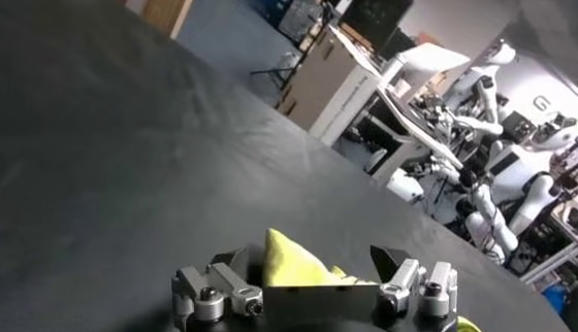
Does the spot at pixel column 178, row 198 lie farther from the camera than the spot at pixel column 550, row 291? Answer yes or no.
no
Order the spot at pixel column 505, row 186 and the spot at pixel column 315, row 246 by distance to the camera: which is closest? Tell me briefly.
The spot at pixel column 315, row 246.
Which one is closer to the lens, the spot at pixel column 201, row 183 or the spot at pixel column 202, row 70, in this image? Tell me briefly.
It's the spot at pixel column 201, row 183.
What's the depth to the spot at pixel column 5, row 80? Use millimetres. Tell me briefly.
It's 280 mm away.
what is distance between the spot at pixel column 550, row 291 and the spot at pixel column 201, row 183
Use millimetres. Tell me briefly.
Somewhere around 4346 mm.
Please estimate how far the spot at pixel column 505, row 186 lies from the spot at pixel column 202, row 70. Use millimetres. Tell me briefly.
~1962 mm
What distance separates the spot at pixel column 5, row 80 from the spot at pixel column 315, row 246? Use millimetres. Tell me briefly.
Roughly 318 mm.
